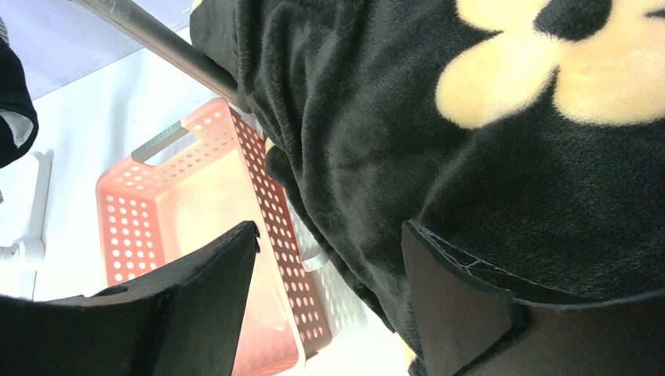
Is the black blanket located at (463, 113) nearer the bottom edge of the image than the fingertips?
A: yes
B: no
B
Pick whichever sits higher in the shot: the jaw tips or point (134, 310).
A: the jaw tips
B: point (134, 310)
A
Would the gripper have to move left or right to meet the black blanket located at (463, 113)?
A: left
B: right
B
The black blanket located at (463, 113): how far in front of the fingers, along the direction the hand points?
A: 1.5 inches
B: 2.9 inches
A
